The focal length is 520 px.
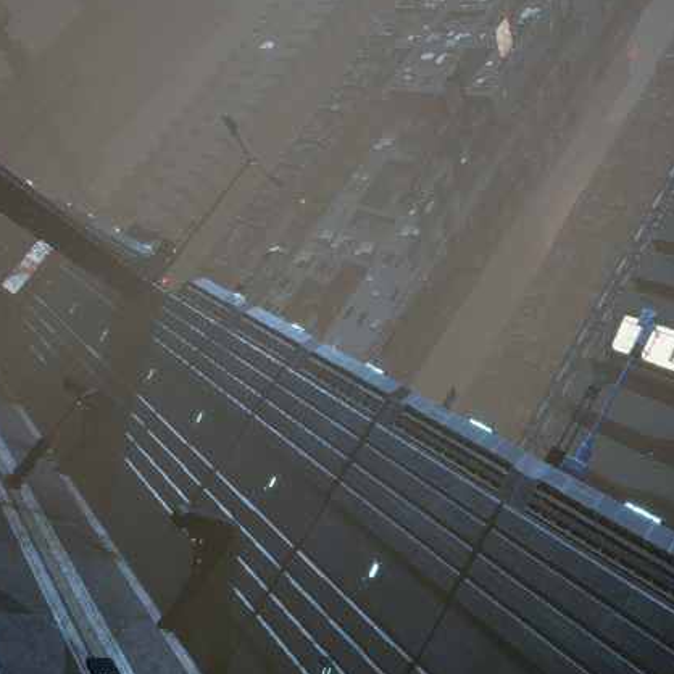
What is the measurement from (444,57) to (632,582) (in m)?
48.4

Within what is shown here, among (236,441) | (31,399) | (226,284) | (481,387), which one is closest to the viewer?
(236,441)

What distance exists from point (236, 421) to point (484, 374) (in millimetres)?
43612

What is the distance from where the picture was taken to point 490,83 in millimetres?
45225

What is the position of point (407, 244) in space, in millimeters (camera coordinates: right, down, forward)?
(6059, -8322, 45030)

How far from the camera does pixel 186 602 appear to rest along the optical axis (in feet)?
74.4

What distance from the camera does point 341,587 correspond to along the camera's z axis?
818 inches

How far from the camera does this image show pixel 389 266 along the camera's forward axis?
147ft

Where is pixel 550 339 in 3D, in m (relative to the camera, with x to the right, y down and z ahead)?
(24.81, -0.03, 61.59)

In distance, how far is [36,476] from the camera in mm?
27276

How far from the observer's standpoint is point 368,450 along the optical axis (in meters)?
22.3

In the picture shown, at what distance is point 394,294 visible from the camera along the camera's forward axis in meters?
43.4

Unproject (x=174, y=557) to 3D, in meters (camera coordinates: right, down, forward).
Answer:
(-7.55, 10.03, 24.51)

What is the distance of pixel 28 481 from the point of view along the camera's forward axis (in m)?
26.2

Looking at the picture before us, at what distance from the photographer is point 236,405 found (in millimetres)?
26639

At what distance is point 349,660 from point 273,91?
2685 inches

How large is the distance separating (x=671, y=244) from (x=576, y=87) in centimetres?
2819

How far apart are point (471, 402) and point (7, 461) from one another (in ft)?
159

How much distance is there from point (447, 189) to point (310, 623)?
36.6 m

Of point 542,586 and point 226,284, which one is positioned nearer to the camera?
point 542,586

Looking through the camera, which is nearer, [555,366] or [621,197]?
[555,366]

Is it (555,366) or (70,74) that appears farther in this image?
(70,74)

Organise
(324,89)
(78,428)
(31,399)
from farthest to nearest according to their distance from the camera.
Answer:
(324,89)
(31,399)
(78,428)
